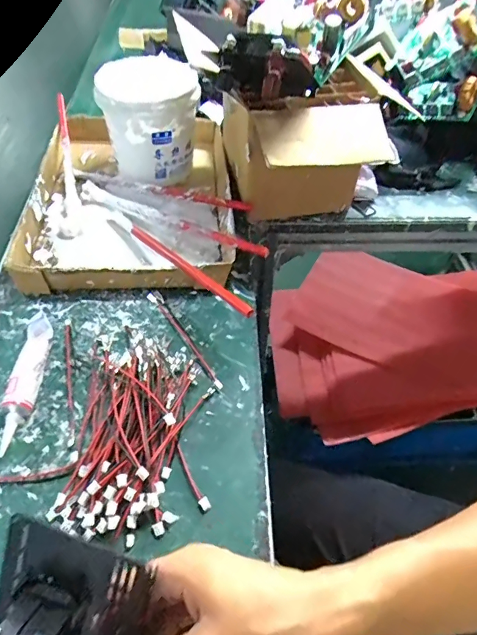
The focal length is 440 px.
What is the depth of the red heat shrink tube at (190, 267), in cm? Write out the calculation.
Endpoints: (132, 229), (252, 315)
Physical span ≈ 15.1 cm
Apparent span = √((252 − 132)² + (315 − 229)²) = 148 px
Depth = focal length × physical span ÷ apparent span = 440 × 15.1 ÷ 148 = 44.9 cm
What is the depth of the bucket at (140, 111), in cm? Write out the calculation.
Endpoints: (148, 55), (148, 183)
Physical span ≈ 16.6 cm
Apparent span = 183 − 55 = 128 px
Depth = focal length × physical span ÷ apparent span = 440 × 16.6 ÷ 128 = 57.1 cm
